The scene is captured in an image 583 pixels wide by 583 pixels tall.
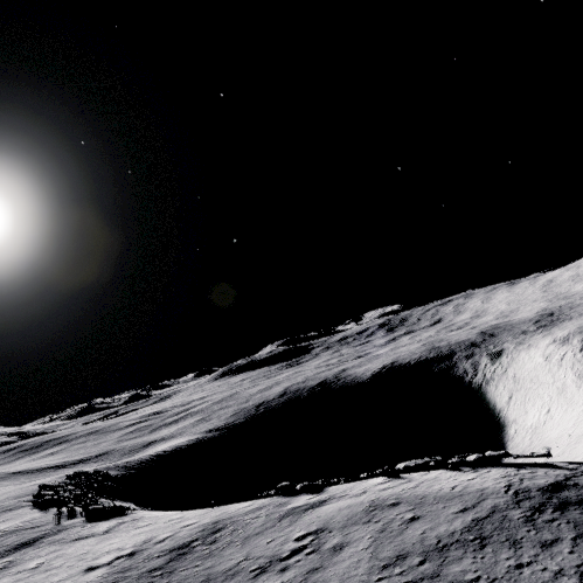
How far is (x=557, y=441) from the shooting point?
53195 mm

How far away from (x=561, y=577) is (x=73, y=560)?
2121 cm

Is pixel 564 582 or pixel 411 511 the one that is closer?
pixel 564 582

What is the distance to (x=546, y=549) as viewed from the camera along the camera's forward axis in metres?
10.3

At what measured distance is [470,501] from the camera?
13.9 m

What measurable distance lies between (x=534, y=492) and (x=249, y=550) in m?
11.1

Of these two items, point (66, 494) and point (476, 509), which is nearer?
point (476, 509)

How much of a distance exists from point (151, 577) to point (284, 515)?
19.5 feet

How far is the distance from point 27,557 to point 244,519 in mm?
13734

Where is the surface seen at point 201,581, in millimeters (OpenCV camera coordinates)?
(-3297, 10664, 12936)

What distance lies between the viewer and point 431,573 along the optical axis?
10.3m

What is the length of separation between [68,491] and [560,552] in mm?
48012

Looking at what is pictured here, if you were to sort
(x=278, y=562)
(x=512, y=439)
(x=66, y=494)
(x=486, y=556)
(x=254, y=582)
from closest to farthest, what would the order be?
(x=486, y=556) → (x=254, y=582) → (x=278, y=562) → (x=66, y=494) → (x=512, y=439)

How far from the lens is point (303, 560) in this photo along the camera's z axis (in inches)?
493

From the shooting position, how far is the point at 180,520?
20.4 m

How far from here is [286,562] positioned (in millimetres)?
12663

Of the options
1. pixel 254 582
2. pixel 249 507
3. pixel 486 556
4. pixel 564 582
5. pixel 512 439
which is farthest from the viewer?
pixel 512 439

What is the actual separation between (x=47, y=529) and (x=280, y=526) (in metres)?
20.3

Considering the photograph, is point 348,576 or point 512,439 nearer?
point 348,576

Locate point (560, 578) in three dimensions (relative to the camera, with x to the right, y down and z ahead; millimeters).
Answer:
(6859, 7382, 9132)

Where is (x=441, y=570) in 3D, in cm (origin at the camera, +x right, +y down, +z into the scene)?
(433, 815, 1035)

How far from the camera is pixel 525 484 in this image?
1430cm

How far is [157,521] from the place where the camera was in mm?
21127
